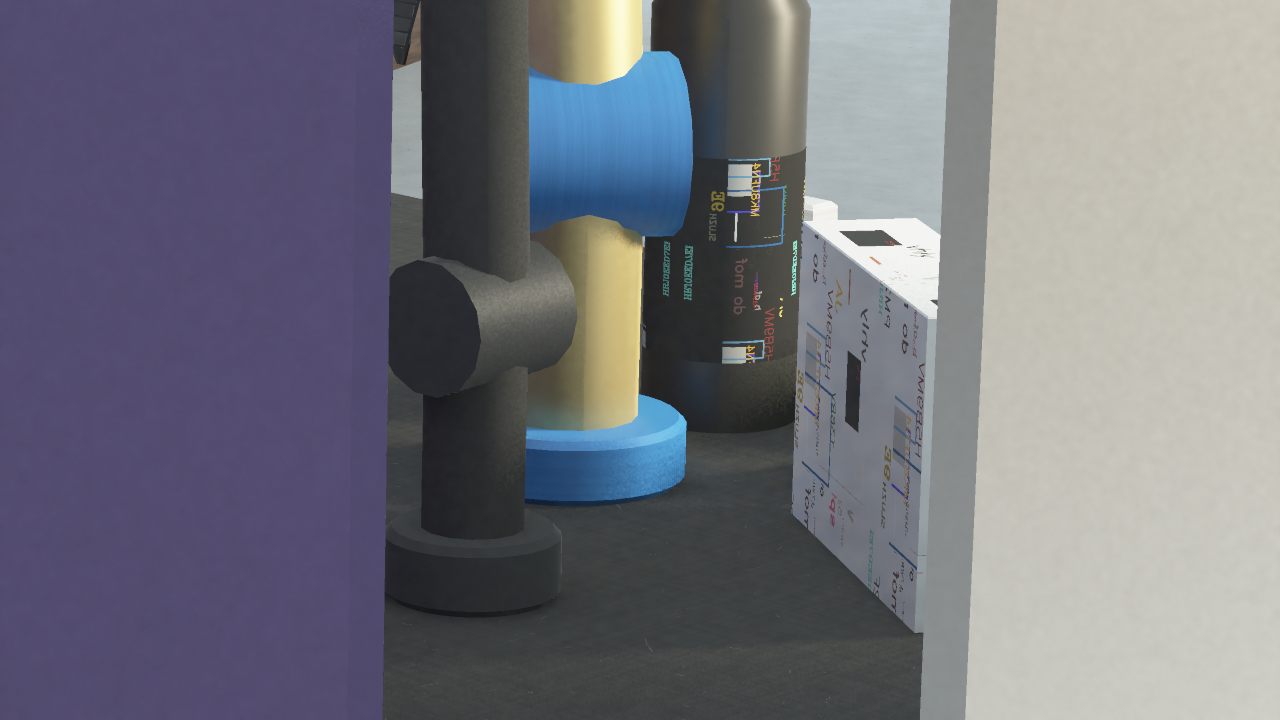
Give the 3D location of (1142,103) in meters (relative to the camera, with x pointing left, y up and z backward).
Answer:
(-0.177, 0.091, -1.774)

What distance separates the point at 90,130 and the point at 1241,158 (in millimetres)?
477

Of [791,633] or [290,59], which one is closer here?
[290,59]

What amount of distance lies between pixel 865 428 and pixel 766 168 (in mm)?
303

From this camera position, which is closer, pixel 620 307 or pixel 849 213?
pixel 620 307

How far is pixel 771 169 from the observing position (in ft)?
9.047

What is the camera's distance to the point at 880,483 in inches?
97.16

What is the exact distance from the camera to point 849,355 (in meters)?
2.513

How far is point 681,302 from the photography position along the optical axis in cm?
277.5

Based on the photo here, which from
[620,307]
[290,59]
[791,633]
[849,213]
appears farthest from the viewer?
[849,213]

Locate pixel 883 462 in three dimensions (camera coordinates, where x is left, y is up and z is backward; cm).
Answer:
(-11.9, -5.0, -246.2)

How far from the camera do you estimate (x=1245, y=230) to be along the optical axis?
6.030 ft

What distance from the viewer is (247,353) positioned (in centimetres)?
197.3

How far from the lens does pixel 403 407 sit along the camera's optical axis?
9.261 feet

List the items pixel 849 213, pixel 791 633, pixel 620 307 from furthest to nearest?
pixel 849 213 > pixel 620 307 > pixel 791 633

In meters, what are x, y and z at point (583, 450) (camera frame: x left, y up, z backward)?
(0.029, -0.047, -2.619)

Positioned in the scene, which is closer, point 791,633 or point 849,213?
point 791,633

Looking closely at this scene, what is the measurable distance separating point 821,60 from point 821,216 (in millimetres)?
3573

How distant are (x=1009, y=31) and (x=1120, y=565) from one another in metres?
0.220

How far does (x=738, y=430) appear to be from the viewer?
2787 mm

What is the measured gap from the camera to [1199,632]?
1.862 meters

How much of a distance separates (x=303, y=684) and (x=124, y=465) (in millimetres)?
124

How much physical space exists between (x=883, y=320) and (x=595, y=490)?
23.9 centimetres
